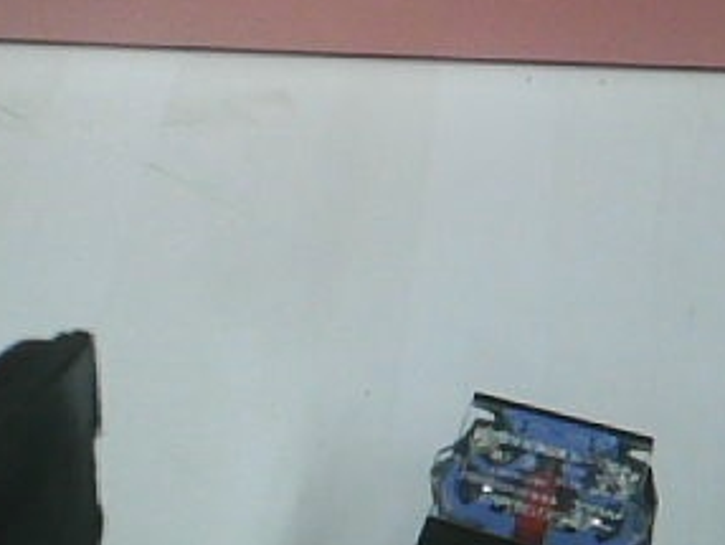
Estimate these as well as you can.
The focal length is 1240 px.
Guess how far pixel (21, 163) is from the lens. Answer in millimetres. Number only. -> 309
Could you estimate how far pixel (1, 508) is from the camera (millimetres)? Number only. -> 95
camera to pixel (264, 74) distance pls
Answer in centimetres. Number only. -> 31.4
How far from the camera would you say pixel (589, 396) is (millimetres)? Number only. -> 251
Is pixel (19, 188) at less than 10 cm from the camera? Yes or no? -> No.
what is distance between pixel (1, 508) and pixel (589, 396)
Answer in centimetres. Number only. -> 17.2
